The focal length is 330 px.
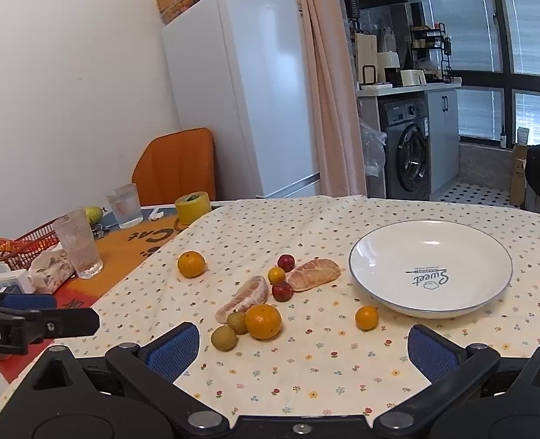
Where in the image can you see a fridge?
(245, 90)

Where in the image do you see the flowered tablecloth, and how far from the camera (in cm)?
(336, 374), 27.8 cm

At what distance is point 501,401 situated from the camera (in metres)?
0.047

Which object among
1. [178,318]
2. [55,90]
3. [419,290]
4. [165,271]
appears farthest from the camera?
[55,90]

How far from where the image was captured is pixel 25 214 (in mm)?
1095

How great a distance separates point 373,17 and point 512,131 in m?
1.533

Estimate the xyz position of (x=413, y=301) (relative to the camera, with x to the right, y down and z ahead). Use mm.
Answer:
(164, 93, 342)

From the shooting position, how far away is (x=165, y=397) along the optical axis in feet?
0.202

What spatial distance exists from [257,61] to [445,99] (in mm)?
1784

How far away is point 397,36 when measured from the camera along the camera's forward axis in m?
2.462

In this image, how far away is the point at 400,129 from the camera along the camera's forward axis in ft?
5.827

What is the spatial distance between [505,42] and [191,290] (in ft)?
9.481

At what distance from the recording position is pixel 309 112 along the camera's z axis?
1335mm

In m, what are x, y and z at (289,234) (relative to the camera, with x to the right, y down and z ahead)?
(0.034, 0.026, 0.575)

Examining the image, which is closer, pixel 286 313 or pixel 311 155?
pixel 286 313

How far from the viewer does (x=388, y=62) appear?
6.443 ft

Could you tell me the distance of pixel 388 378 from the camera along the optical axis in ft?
0.856

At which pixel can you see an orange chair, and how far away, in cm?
(177, 169), 136.8 cm

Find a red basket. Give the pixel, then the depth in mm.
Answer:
[26, 248], 639 mm

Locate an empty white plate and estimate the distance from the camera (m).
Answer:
(430,267), 0.391 m

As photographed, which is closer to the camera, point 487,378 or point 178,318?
point 487,378

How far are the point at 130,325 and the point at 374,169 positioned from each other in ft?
4.922
